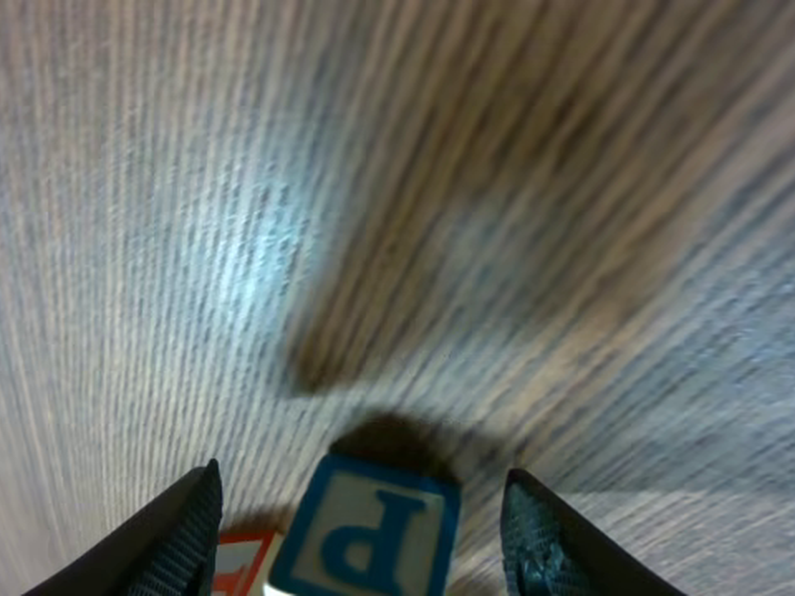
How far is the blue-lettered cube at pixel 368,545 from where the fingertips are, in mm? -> Something like 10 mm.
